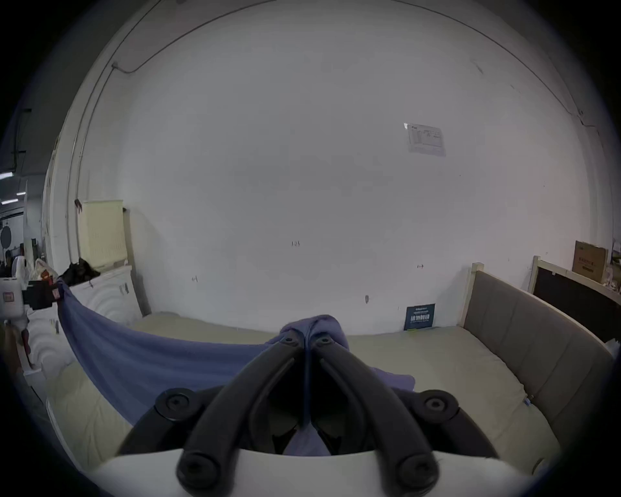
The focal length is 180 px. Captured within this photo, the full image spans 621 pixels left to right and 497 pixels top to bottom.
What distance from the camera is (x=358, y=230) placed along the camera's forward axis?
2.690 ft

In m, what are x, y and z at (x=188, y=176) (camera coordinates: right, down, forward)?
(-0.706, -0.420, 0.857)

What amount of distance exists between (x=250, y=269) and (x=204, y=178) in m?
0.561

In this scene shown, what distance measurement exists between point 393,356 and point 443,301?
449 mm

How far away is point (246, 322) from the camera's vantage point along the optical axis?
0.961 metres

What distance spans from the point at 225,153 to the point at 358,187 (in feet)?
2.291

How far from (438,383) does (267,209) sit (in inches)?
40.51

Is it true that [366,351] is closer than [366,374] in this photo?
No

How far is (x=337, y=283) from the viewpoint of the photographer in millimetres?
871

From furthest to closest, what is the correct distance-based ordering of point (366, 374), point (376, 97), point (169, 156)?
point (169, 156), point (376, 97), point (366, 374)

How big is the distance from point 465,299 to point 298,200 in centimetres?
105.3

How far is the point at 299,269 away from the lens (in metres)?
0.878

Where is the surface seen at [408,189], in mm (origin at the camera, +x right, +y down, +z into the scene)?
(458, -280, 761)

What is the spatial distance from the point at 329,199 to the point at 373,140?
14.14 inches

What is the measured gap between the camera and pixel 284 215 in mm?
841

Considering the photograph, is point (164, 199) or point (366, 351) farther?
point (164, 199)

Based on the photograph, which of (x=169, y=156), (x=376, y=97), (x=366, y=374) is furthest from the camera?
(x=169, y=156)

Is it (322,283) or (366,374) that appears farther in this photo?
(322,283)

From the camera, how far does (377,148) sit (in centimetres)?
74.2

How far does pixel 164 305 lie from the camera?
104.6 centimetres

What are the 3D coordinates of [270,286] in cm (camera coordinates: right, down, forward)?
(-20.3, 19.1, 90.9)

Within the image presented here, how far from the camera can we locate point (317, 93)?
713 millimetres

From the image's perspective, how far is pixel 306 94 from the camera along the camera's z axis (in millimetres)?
718
